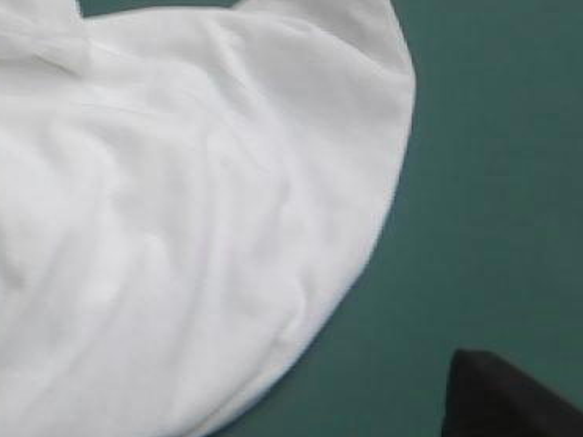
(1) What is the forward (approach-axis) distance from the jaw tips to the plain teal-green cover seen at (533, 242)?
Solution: Approx. 20.7 cm.
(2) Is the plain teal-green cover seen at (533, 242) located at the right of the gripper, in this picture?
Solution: Yes
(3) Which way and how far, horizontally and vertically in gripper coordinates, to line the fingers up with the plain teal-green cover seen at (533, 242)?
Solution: Right: 15.0 cm / down: 6.2 cm.
